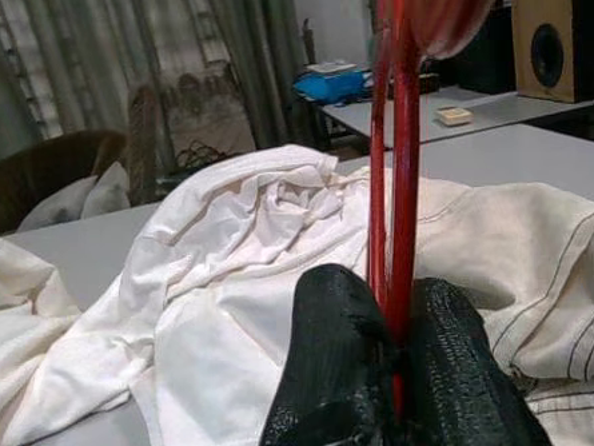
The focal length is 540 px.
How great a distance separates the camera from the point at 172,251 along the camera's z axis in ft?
1.320

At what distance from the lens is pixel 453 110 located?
991 millimetres

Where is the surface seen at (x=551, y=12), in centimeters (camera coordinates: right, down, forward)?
(44.2, -36.5, 92.9)

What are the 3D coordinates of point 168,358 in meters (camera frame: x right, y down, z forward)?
(-0.071, 0.075, 0.303)

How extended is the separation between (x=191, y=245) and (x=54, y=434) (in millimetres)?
149

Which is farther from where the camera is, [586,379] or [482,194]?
[482,194]

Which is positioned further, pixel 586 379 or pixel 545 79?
pixel 545 79

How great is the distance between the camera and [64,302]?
1.550 feet

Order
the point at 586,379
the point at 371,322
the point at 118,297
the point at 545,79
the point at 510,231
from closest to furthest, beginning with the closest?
the point at 371,322 → the point at 586,379 → the point at 510,231 → the point at 118,297 → the point at 545,79

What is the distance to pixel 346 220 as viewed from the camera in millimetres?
399

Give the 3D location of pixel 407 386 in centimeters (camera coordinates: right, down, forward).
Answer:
(1.5, 2.2, 7.0)

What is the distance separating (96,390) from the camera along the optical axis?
341 millimetres

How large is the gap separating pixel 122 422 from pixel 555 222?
0.264m

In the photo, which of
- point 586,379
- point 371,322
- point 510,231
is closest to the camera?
point 371,322

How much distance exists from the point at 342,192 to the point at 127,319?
7.48 inches

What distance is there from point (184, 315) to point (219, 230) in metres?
0.104

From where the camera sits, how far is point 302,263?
363 mm

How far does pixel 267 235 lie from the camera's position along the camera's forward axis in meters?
0.401

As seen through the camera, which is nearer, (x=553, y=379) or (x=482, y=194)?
(x=553, y=379)

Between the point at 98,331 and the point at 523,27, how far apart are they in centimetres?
97.5

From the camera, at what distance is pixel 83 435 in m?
0.316

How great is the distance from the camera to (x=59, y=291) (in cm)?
47.2

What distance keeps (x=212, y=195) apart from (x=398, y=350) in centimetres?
34.7
